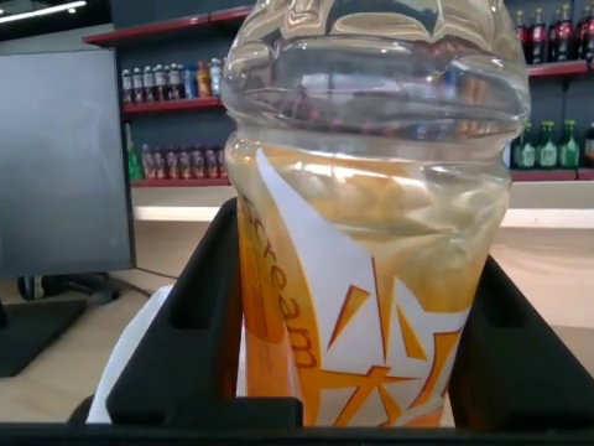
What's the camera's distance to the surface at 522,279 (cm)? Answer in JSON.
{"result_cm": 50.0}
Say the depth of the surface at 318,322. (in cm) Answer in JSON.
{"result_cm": 7.8}
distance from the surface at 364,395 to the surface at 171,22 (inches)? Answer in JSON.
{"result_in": 80.4}
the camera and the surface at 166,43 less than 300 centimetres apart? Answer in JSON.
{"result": true}
